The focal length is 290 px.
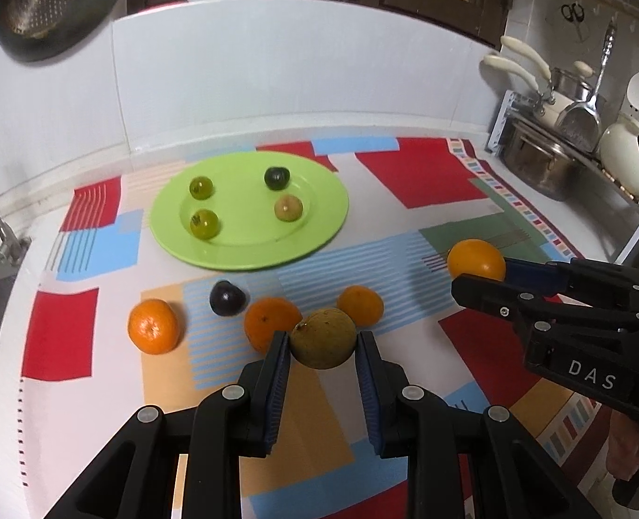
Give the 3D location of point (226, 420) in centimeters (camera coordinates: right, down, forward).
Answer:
(-2.4, 4.2, 6.4)

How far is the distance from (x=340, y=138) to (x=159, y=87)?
28.2 cm

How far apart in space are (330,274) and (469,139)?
49.0cm

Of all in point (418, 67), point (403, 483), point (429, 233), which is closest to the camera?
point (403, 483)

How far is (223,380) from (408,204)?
0.940 ft

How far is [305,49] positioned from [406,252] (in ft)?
1.005

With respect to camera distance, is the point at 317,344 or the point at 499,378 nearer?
the point at 317,344

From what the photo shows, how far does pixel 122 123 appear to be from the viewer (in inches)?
11.56

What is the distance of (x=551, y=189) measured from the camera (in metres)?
0.431

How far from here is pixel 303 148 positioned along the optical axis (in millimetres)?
401

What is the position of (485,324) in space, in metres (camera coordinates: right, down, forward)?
(0.149, 0.058, 0.224)

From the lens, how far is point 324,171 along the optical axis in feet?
1.120

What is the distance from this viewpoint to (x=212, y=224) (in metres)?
0.256

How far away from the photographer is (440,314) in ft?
0.752

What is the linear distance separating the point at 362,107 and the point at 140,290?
410mm

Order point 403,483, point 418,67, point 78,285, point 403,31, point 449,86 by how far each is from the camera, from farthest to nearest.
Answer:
1. point 449,86
2. point 418,67
3. point 403,31
4. point 78,285
5. point 403,483

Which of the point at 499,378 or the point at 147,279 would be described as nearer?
the point at 499,378

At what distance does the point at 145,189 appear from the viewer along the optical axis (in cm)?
32.3

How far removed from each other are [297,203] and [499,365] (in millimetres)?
240

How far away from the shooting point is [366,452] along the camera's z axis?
0.489ft

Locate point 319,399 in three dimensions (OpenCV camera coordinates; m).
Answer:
(0.000, 0.092, 0.173)

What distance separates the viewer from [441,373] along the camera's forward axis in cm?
19.0

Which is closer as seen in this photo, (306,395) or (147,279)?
(306,395)
